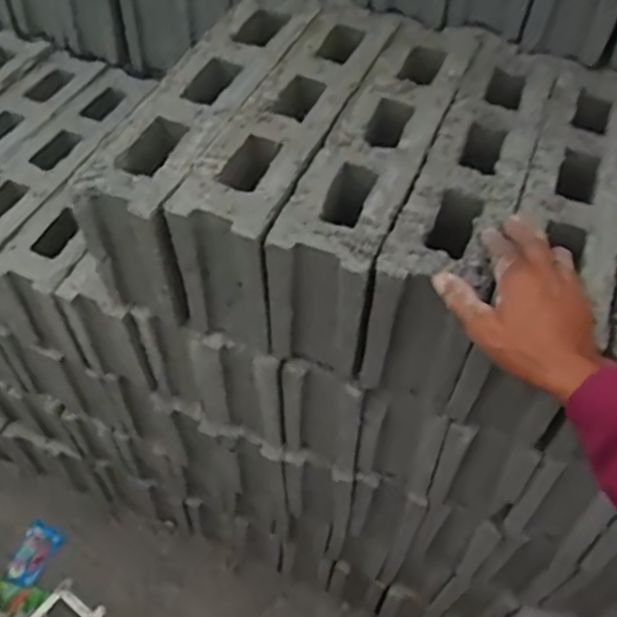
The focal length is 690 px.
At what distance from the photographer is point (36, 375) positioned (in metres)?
1.132

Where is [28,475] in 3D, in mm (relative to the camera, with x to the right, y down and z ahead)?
(-618, 368, 1557)

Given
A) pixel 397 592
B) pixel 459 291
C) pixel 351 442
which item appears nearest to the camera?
pixel 459 291

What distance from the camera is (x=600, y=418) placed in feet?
1.558

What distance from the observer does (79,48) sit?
3.643 ft

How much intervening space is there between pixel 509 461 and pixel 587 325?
25.9 centimetres

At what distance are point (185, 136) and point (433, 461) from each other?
46.2 cm

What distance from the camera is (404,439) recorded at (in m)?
0.839

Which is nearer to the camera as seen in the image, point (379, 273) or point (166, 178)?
point (379, 273)

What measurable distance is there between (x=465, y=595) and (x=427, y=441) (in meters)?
0.461

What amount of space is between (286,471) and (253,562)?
1.751 feet

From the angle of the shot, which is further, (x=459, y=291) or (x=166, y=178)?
(x=166, y=178)

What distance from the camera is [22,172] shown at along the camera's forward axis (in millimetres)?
937

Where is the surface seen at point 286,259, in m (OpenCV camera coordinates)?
(-0.020, -0.044, 0.626)

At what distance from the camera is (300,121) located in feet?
2.315

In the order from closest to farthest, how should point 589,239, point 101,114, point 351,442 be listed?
point 589,239
point 351,442
point 101,114

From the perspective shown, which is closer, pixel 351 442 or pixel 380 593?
pixel 351 442

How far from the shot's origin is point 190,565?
144.3cm

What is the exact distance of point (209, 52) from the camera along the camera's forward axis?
30.67 inches

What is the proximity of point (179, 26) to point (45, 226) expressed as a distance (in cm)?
36.5

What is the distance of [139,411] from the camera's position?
1064 mm

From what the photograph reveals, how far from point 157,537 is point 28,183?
836mm

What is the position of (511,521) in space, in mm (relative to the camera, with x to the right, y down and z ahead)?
(247, 258, 845)
